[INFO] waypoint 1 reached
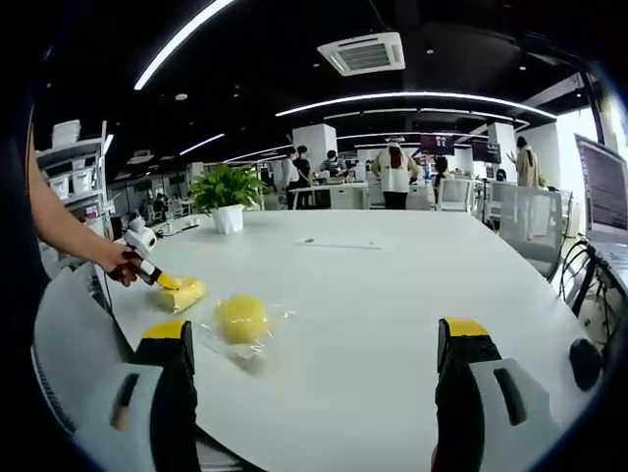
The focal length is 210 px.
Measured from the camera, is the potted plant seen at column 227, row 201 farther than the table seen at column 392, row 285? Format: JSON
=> {"estimate": true}
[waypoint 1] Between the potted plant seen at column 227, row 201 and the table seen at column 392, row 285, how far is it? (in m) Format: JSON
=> {"estimate_m": 0.766}
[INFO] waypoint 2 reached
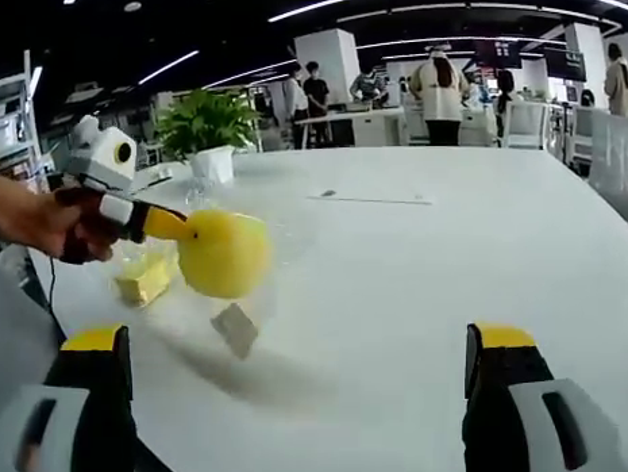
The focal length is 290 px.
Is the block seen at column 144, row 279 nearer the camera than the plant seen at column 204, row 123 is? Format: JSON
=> {"estimate": true}
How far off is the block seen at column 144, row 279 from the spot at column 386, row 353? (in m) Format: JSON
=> {"estimate_m": 0.316}
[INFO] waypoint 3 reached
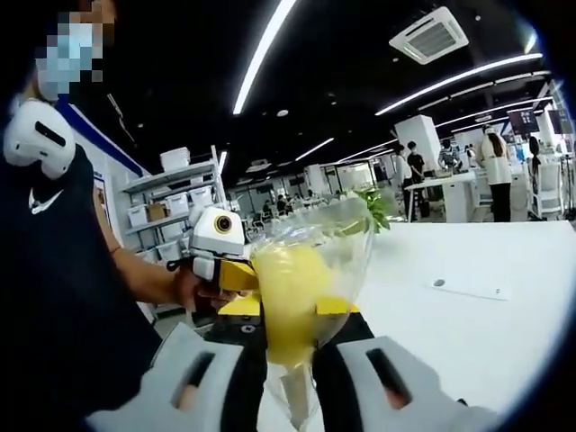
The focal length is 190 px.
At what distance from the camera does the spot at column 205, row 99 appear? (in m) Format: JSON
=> {"estimate_m": 2.237}
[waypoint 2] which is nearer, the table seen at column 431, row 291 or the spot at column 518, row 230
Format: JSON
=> {"estimate": "table seen at column 431, row 291"}
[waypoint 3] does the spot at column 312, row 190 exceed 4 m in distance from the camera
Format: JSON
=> {"estimate": true}
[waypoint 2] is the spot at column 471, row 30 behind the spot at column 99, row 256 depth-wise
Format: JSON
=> {"estimate": true}
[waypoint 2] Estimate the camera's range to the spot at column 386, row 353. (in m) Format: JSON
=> {"estimate_m": 0.242}
